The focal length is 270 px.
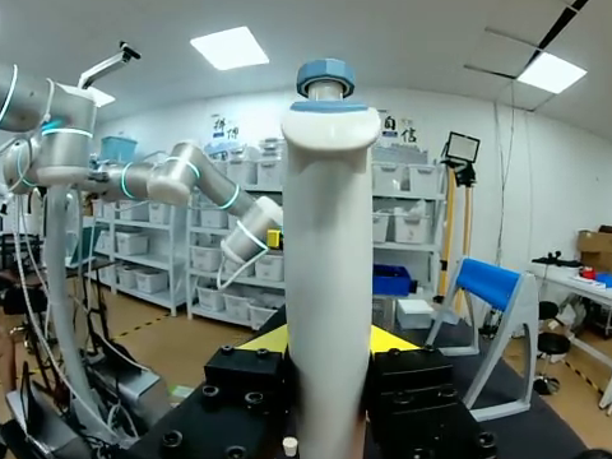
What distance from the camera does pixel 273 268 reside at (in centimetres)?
230.9

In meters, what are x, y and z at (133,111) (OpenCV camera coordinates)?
(-2.787, -1.831, 3.325)

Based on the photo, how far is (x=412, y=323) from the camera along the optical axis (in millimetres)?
792

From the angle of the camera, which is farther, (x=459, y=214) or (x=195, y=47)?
(x=459, y=214)

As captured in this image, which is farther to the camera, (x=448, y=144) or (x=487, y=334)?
(x=487, y=334)

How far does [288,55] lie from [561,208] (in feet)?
11.49

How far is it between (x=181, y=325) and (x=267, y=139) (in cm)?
195.1

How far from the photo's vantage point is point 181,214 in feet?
9.18

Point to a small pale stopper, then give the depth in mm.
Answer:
(288, 448), 276 mm

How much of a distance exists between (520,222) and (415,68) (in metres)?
1.99

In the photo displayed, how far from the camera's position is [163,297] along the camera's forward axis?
2.72 meters

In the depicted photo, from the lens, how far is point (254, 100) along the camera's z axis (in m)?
2.92

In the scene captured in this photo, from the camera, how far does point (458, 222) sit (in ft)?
7.82

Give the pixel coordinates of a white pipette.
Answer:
(328, 301)

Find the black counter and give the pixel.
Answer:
(510, 430)

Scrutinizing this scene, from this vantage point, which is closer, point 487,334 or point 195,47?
point 195,47

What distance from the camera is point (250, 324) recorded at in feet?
7.68

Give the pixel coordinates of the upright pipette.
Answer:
[330,250]

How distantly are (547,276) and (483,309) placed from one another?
86.9 centimetres

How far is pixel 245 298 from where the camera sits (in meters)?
2.36

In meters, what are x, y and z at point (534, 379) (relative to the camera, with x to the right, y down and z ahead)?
(1.641, 1.126, 1.192)
